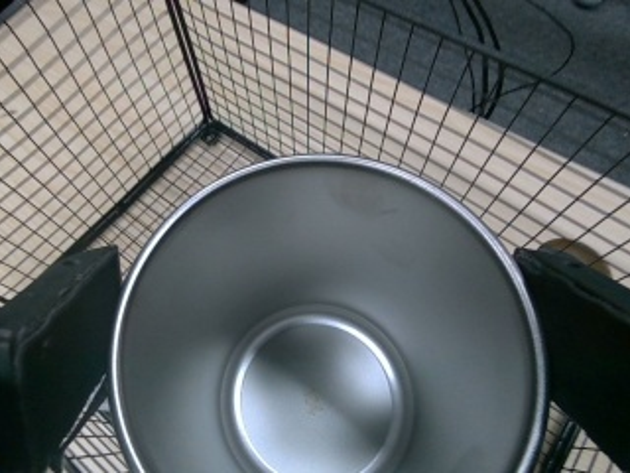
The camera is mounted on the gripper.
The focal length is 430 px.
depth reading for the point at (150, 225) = 301 mm
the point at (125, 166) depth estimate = 321 mm
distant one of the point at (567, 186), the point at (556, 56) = The point at (556, 56)
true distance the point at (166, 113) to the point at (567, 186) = 310 mm
